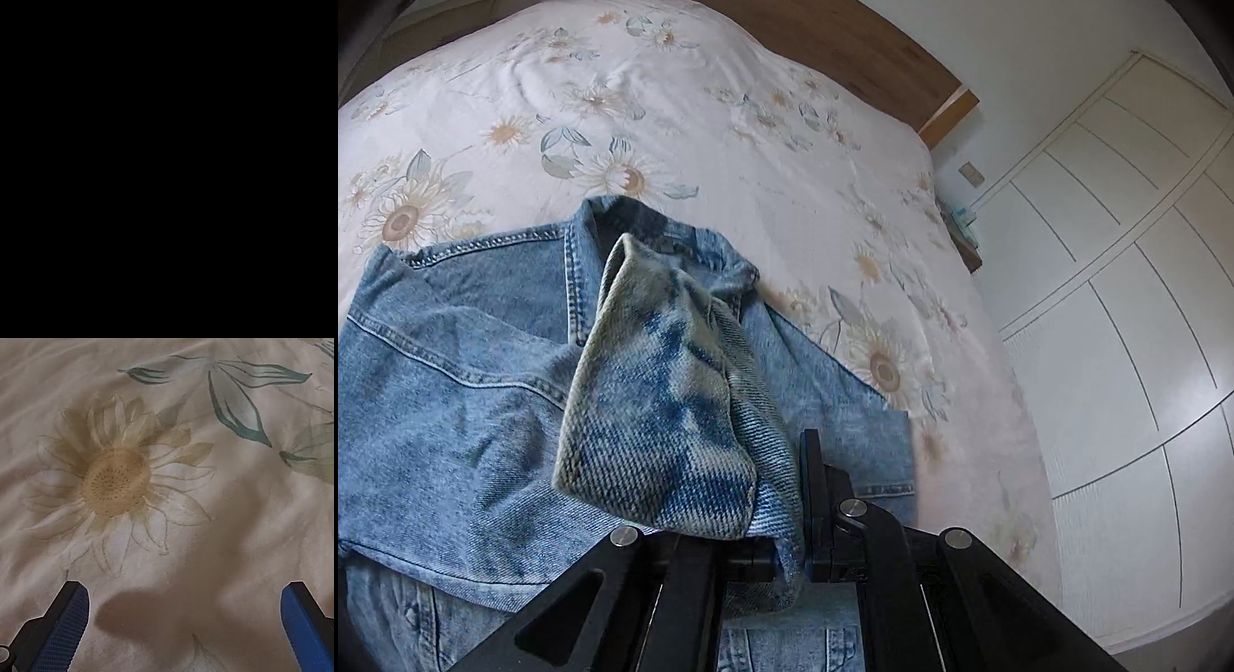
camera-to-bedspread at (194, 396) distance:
18.1 cm
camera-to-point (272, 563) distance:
13.4 cm
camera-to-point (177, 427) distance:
17.1 cm
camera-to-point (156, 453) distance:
16.5 cm
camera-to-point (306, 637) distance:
8.6 cm
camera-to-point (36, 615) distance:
13.1 cm
